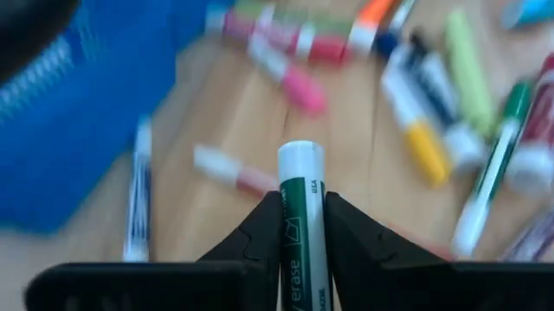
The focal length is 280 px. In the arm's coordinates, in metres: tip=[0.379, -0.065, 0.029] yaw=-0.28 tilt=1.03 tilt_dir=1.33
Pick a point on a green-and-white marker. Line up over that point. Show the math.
Green-and-white marker: pixel (301, 199)
Going straight down, the gripper lands at: (304, 206)
Offset right in the image ≈ -0.002 m
Offset up in the image ≈ -0.006 m (measured in the arm's xy plane; from this camera angle, the point appears above the landing spot)
Image right, in the arm's axes = (cos(yaw), sin(yaw)) = (cos(-0.28), sin(-0.28)) = (0.961, -0.276)
Image up, in the arm's axes = (-sin(yaw), cos(yaw)) = (0.276, 0.961)
Move = offset right × image right + offset up × image up = -0.002 × (0.961, -0.276) + (-0.006) × (0.276, 0.961) = (-0.004, -0.005) m
Goal = tip + move = (0.379, -0.065) + (-0.004, -0.005) = (0.375, -0.070) m
Length of the move = √((-0.004)² + (-0.005)²) = 0.006 m
Lined up before the move (within 0.02 m)? 0.006 < 0.02, so yes
